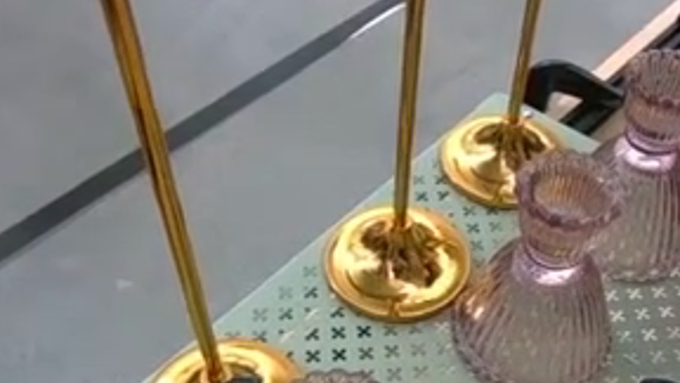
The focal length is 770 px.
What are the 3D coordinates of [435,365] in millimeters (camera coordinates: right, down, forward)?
(41, 74, 317)

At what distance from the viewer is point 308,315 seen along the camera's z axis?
33.8 centimetres

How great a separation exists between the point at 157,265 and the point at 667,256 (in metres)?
1.377

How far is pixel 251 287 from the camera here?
1553 mm

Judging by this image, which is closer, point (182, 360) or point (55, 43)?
point (182, 360)

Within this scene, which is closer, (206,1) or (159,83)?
(159,83)

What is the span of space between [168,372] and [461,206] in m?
0.163

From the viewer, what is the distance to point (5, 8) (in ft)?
7.641

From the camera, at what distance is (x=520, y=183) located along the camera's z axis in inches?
10.54

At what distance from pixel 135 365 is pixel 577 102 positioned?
41.91 inches

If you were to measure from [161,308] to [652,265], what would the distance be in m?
1.298

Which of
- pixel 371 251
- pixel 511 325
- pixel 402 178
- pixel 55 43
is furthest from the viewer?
pixel 55 43

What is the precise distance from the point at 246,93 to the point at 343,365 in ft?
5.715

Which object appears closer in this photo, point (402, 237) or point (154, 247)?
point (402, 237)

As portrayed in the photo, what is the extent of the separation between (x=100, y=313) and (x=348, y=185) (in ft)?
1.979

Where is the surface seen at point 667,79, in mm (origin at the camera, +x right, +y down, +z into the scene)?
(133, -45, 308)

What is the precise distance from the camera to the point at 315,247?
363 mm

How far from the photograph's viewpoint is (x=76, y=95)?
203.3 cm

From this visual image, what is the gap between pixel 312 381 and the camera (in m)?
0.209

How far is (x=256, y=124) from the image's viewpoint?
1.927m

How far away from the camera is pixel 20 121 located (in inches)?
77.26

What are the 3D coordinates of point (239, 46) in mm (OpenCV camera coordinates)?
(-270, -391, 2172)

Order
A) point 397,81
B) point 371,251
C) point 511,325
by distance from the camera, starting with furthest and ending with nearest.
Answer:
point 397,81, point 371,251, point 511,325
